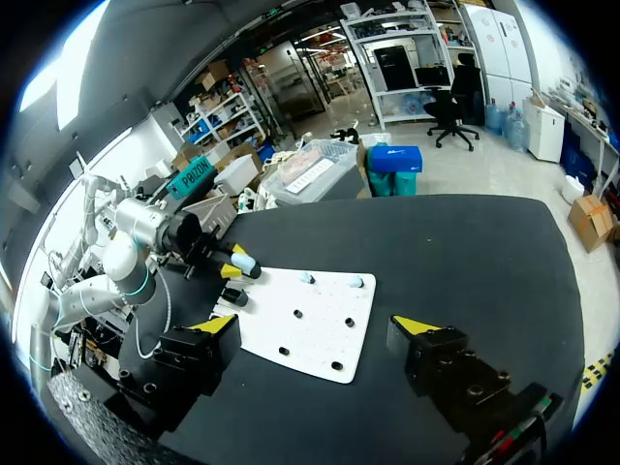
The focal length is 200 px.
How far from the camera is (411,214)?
34.6cm

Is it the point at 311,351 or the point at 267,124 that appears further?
the point at 267,124

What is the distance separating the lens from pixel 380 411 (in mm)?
167

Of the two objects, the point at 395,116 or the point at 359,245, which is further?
the point at 395,116

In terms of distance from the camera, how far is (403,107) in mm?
2240

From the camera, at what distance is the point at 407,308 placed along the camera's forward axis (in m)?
0.242

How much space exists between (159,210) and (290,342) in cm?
37.6

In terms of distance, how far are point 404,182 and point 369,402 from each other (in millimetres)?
1220

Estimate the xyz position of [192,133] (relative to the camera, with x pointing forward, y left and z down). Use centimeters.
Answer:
(378.3, 295.6, -267.0)

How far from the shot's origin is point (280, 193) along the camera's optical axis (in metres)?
0.733

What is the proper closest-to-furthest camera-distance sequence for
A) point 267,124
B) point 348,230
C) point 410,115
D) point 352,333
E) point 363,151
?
1. point 352,333
2. point 348,230
3. point 363,151
4. point 410,115
5. point 267,124

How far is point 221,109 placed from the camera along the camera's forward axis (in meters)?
2.892

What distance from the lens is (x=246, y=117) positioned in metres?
3.016

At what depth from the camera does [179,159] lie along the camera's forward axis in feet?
9.480

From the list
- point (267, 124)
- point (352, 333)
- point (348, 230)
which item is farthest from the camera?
point (267, 124)

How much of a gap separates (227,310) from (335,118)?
4354 millimetres

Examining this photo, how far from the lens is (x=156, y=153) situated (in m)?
3.357

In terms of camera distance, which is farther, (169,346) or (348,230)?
(348,230)

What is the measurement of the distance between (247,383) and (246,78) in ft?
12.103

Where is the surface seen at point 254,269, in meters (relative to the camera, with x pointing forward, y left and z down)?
(0.359, 0.109, 0.048)

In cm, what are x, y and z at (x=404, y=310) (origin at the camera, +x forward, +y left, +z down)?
(24.2, -12.0, 8.9)

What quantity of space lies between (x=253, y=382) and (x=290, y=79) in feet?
19.114

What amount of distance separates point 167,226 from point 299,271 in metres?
0.276
